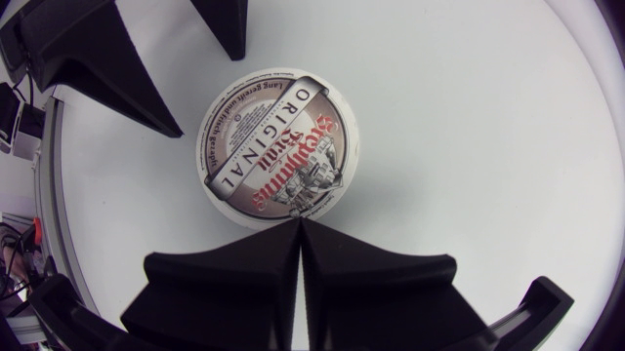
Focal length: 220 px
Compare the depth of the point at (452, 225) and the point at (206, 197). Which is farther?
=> The point at (206, 197)
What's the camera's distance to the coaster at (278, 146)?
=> Around 127 mm
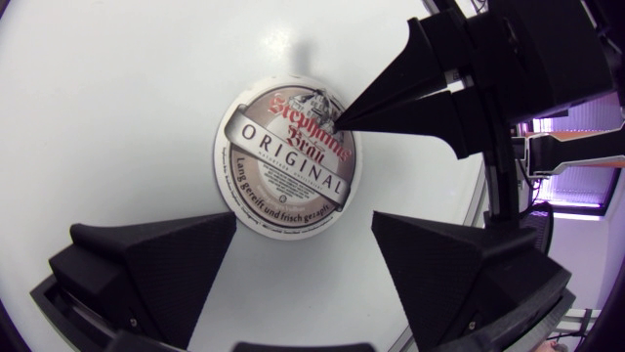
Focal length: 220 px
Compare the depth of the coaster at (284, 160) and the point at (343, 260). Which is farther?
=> The point at (343, 260)
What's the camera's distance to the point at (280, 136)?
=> Around 126 mm
